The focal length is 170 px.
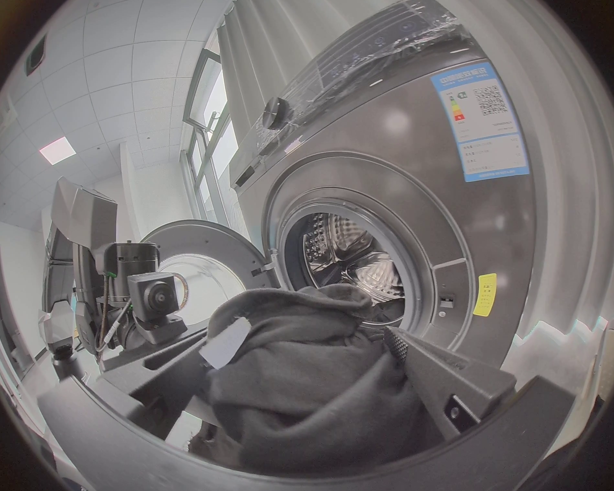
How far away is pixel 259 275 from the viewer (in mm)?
422

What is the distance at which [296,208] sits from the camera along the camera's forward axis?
0.31 meters

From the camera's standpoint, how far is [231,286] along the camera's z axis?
399mm

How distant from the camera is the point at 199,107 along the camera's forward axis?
1865 mm

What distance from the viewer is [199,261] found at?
37.2cm

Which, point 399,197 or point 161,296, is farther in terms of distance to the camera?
point 399,197

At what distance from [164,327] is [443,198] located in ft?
0.83

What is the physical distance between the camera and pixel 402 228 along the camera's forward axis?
18.7cm

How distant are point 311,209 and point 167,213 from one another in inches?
155.72

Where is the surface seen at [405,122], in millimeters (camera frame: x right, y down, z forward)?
(100, -126, 133)

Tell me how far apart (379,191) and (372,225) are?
44 millimetres

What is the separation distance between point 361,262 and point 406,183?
46.9 centimetres

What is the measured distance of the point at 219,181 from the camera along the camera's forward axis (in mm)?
2358

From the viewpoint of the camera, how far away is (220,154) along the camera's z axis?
208.3 cm

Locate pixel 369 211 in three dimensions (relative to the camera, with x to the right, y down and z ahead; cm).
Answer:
(8.2, -4.5, 21.2)

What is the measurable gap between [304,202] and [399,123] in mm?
191

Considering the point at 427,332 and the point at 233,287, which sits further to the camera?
the point at 233,287

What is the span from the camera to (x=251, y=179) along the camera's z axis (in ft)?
1.25

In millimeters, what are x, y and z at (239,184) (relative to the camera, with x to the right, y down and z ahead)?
(-187, -170, 432)

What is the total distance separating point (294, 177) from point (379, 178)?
0.15 metres

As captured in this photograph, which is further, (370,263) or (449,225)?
(370,263)

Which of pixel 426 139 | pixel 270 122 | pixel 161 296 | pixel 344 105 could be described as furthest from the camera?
pixel 270 122

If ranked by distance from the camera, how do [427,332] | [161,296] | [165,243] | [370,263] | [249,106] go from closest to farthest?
1. [161,296]
2. [427,332]
3. [165,243]
4. [370,263]
5. [249,106]
